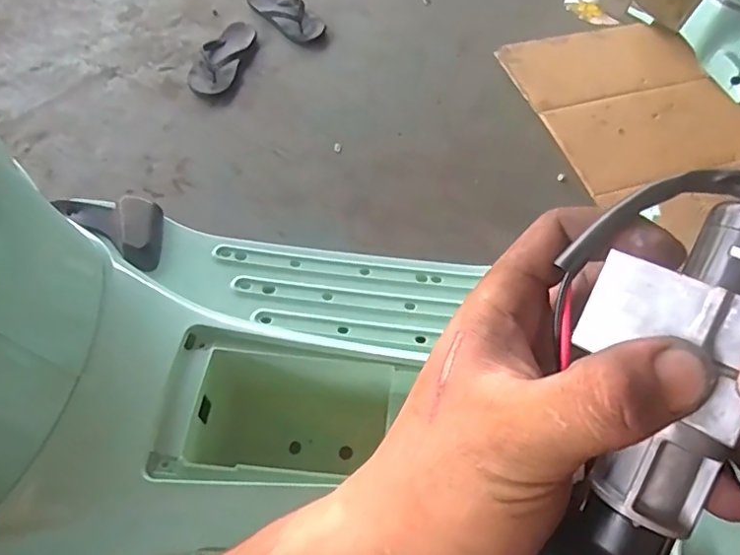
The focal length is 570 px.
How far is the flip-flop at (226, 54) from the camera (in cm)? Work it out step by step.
Edge pixels: (239, 21), (201, 96)
True size ≈ 20.6 cm
Size in pixels = sqrt((239 - 201)^2 + (96 - 21)^2) = 84 px
Distance from the camera = focal length * true size / size in pixels = 570 * 20.6 / 84 = 139.8 cm
